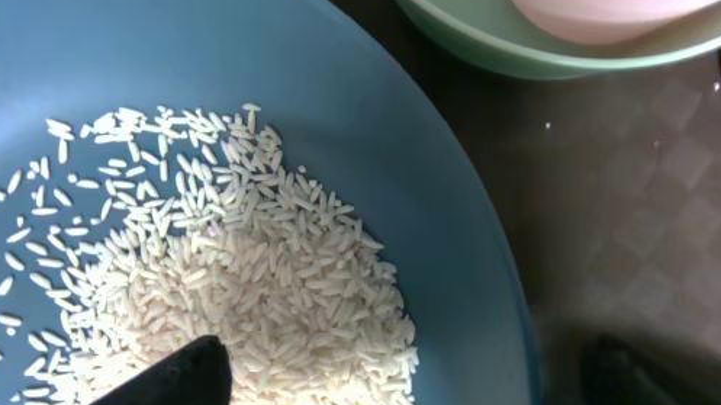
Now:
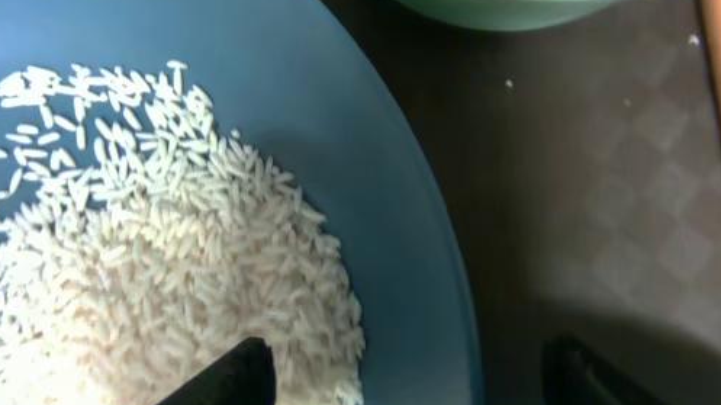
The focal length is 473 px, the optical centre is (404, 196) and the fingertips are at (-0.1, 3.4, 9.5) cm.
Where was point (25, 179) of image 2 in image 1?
[114, 207]
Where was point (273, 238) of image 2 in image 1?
[337, 265]
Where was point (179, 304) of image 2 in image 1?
[255, 323]
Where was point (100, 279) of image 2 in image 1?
[183, 299]
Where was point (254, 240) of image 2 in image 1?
[320, 266]
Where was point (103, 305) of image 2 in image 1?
[188, 323]
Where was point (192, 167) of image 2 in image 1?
[262, 199]
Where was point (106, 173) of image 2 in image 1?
[186, 203]
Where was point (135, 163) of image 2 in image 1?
[212, 194]
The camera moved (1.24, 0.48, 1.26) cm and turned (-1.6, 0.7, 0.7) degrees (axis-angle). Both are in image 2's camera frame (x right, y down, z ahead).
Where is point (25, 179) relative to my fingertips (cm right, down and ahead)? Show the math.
In image 1: (114, 207)
Lens distortion: small
With the camera's turn undone = (114, 207) rotated by (1.6, -0.7, -0.7) degrees = (106, 197)
Shift in x = 106 - 25 = 81 px
Pixels from centre = 106 - 404 = -298 px
Depth = (focal length * move right - pixels from centre * move ahead) / shift = (473 * 1.24 - (-298) * 1.26) / 81 = (586.52 - (-375.48)) / 81 = 962 / 81 = 11.9 cm
Right of the camera ≈ -9.7 cm
Down from the camera ≈ -0.4 cm
Offset = (right, down, depth) - fingertips = (-9.7, -0.4, 11.9) - (-0.1, 3.4, 9.5) = (-9.6, -3.8, 2.4) cm
Between the fingers? no
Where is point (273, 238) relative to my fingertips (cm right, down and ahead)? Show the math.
In image 1: (337, 265)
Lens distortion: small
With the camera's turn undone = (337, 265) rotated by (1.6, -0.7, -0.7) degrees = (332, 253)
Shift in x = 332 - 273 = 59 px
Pixels from centre = 332 - 404 = -72 px
Depth = (focal length * move right - pixels from centre * move ahead) / shift = (473 * 1.24 - (-72) * 1.26) / 59 = (586.52 - (-90.72)) / 59 = 677.24 / 59 = 11.5 cm
Right of the camera = (x - centre x) * depth / focal length = (273 - 404) * 11.5 / 473 = -3.2 cm
Down from the camera = (y - centre y) * depth / focal length = (238 - 196) * 11.5 / 473 = 1.0 cm
Offset = (right, down, depth) - fingertips = (-3.2, 1.0, 11.5) - (-0.1, 3.4, 9.5) = (-3.1, -2.4, 2.0) cm
Between the fingers? no
